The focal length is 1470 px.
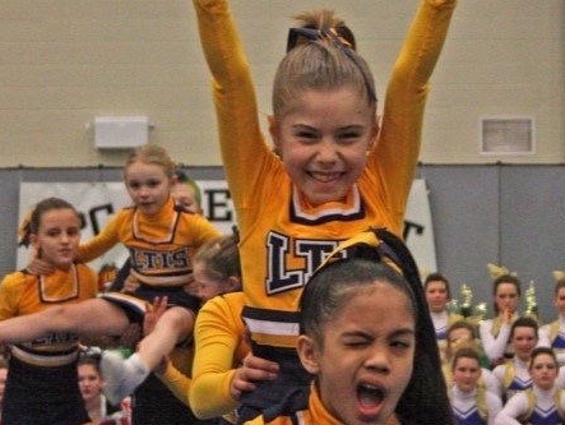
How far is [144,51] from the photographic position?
1489 centimetres

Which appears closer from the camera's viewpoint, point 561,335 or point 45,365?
point 45,365

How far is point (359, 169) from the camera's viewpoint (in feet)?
10.4

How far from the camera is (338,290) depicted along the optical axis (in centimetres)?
286

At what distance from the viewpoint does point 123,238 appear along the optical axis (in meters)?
5.68

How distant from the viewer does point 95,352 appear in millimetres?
8998

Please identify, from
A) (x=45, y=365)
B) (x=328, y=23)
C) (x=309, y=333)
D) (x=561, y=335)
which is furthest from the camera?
(x=561, y=335)

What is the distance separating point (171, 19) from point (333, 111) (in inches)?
472

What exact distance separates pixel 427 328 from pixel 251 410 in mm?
464

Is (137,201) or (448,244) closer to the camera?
(137,201)

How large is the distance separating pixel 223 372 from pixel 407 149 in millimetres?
656

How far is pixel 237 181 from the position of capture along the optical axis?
131 inches

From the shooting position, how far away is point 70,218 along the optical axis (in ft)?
17.7

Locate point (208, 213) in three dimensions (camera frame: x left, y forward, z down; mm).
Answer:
(697, 13887, 12)

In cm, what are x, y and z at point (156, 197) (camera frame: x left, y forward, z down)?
(48, 556, -6)

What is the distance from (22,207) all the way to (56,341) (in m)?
9.36

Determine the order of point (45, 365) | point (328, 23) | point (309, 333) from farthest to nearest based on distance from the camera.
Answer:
point (45, 365) > point (328, 23) > point (309, 333)

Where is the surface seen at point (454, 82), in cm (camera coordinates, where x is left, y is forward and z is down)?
(-175, 1487, -132)

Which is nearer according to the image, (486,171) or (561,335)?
(561,335)

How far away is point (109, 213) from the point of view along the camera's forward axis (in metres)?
14.1

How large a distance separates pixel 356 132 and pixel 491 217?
11.4m

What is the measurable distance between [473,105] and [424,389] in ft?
39.7

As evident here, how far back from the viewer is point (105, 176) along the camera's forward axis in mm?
14284
